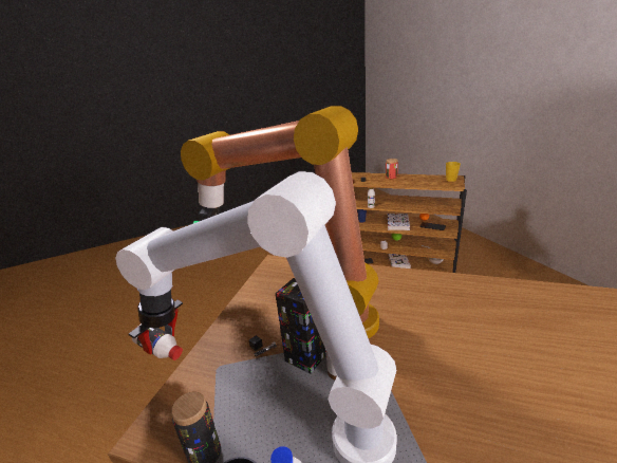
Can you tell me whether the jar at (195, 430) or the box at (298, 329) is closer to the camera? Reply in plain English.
That's the jar.
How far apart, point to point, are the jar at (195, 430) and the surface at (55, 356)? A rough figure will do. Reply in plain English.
approx 89 inches
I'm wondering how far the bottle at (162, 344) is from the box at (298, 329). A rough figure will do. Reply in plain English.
About 12 inches.
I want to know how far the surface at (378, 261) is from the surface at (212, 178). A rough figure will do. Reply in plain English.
Looks like 77 inches.
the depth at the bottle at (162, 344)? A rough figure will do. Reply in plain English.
Somewhere near 30 inches.
